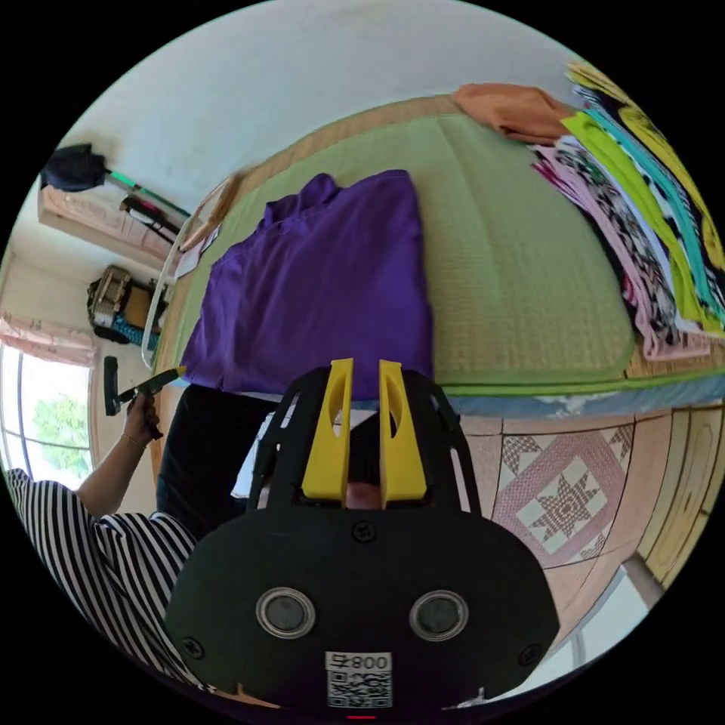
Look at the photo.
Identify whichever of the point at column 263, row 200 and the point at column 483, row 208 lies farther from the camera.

the point at column 263, row 200

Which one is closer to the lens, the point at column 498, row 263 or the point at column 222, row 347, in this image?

the point at column 498, row 263

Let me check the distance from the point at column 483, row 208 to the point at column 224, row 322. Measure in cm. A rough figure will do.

roughly 69 cm

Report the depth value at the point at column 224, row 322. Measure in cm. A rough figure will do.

roughly 53 cm

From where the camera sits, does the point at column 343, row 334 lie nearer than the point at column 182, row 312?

yes

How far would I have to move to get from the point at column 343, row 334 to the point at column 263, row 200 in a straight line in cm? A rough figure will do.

roughly 76 cm

